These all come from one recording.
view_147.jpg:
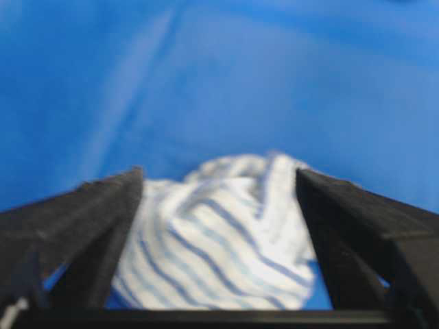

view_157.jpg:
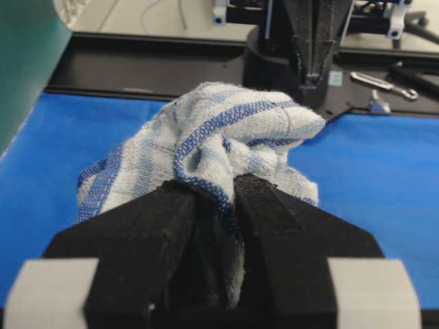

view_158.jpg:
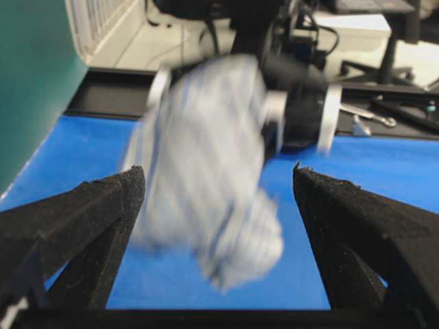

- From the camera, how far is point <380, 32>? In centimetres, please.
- Maybe 129.7 centimeters.
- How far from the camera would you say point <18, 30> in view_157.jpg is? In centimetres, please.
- 64.4 centimeters.
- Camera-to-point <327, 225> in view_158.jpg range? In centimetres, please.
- 13.0 centimeters, roughly.
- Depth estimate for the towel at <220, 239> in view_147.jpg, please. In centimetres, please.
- Somewhere near 25.8 centimeters.
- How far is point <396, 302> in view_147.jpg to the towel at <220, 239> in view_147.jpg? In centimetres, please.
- About 17.2 centimeters.
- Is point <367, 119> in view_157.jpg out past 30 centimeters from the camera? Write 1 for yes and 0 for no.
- 1
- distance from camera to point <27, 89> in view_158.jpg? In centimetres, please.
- 67.9 centimeters or so.
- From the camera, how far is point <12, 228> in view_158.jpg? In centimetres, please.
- It's roughly 9.7 centimeters from the lens.
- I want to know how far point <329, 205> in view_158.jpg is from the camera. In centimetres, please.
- Approximately 12.7 centimeters.
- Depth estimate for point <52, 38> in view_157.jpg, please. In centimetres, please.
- Depth: 75.4 centimeters.
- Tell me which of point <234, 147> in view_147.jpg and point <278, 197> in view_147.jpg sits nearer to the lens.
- Closer: point <278, 197> in view_147.jpg
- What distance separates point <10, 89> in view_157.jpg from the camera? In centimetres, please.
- Depth: 61.9 centimeters.
